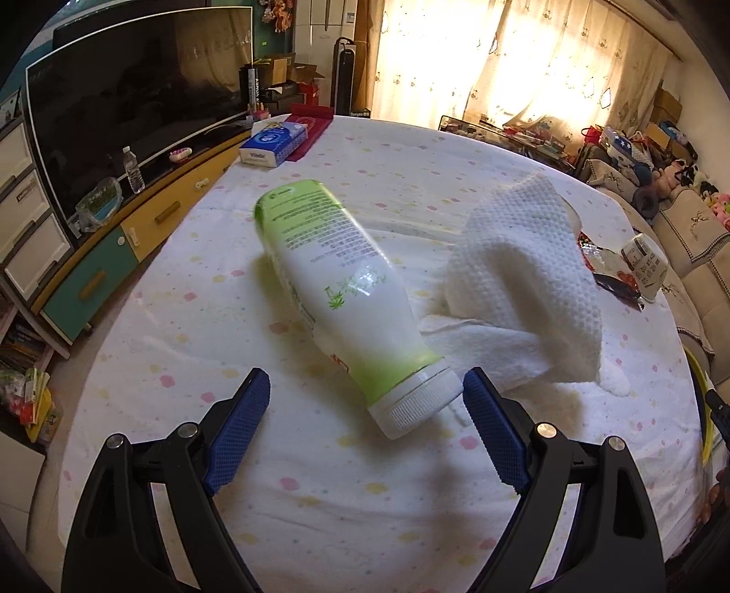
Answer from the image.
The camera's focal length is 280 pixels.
est. distance the crumpled white paper towel at <524, 273> to the table at <365, 501> ... 13 centimeters
the blue tissue pack at <273, 143> compared to the table at <365, 501>, nearer ... The table
extra depth of the spot at pixel <216, 132> over the crumpled white paper towel at <524, 273> ... 115 centimeters
